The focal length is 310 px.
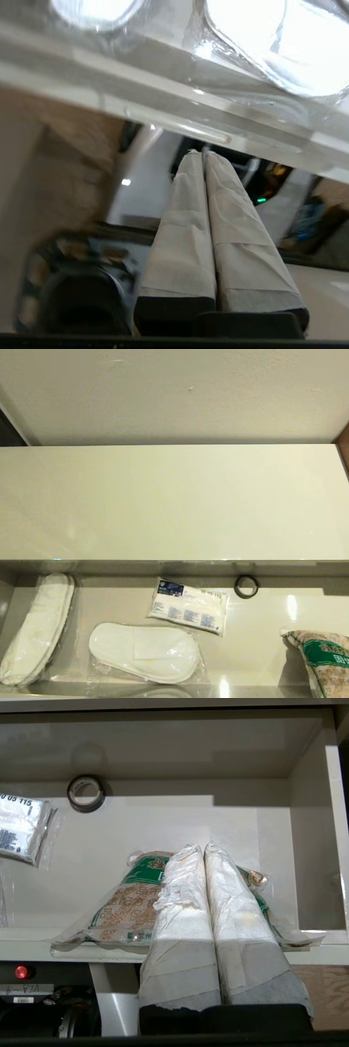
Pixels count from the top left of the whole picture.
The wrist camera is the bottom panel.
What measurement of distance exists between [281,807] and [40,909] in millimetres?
427

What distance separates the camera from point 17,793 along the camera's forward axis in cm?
54.8

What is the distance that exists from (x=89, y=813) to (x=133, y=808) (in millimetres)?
76

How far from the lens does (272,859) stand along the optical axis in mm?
503

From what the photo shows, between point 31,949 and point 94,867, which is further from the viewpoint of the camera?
point 94,867

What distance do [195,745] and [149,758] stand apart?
3.02 inches

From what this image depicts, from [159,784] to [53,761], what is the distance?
0.173 meters

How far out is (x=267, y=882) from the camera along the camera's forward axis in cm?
49.4

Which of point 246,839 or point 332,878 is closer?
point 332,878

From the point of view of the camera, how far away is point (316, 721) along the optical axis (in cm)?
38.3

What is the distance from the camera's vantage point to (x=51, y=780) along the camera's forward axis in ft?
1.800

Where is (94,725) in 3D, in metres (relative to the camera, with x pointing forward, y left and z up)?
(0.394, 0.102, 0.185)

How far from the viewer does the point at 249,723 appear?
0.387m

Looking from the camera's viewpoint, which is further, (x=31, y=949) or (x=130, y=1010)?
(x=130, y=1010)

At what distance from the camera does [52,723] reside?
0.391 m

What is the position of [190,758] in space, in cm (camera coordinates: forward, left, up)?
(47.3, -2.3, 17.2)

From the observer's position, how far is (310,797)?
0.427 meters

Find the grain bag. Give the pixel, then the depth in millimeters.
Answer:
(128, 906), 335 millimeters
